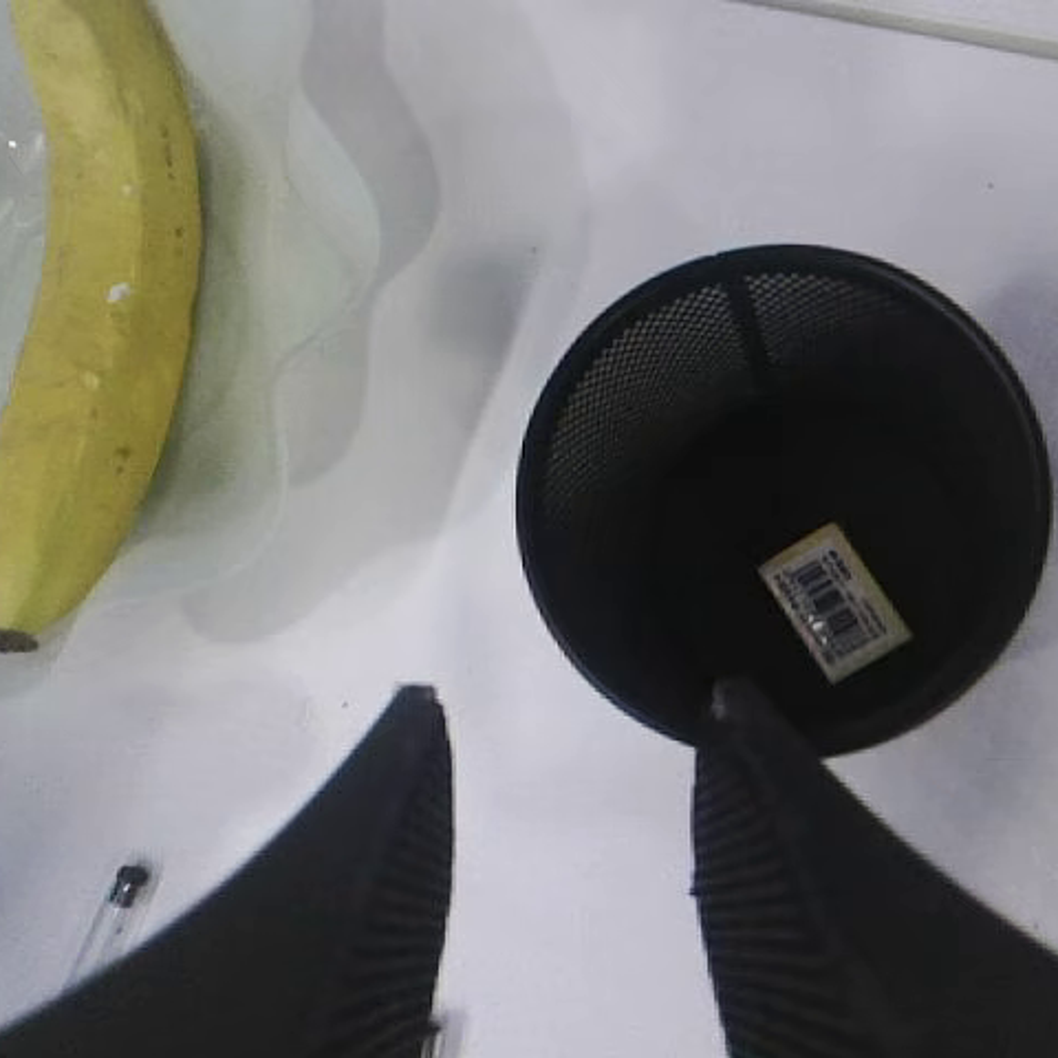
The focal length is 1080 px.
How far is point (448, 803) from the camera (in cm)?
11.4
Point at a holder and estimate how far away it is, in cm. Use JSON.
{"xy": [638, 397], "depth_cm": 21.3}
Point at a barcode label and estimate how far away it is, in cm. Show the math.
Location: (834, 602)
Edge pixels: (795, 545), (873, 663)
Size in the image = √((873 − 795)² + (663 − 545)²) = 141 px
True size ≈ 3.3 cm
Depth = focal length × true size ÷ size in the image = 1080 × 3.3 ÷ 141 = 25.3 cm
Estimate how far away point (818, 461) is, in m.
0.264
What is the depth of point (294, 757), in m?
0.295
